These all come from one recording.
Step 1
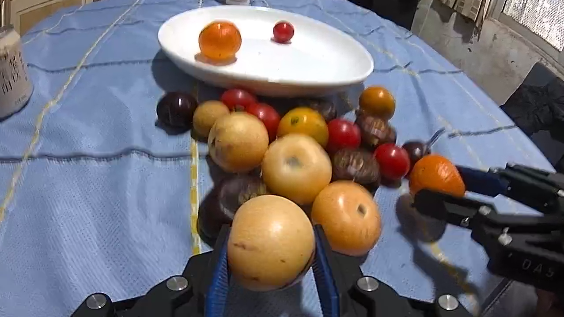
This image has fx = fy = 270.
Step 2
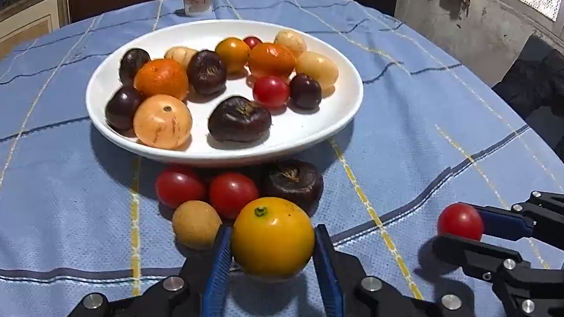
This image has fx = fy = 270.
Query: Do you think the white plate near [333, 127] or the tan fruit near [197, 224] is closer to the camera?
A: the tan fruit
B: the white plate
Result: A
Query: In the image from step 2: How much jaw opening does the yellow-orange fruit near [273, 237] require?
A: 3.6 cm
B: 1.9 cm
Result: A
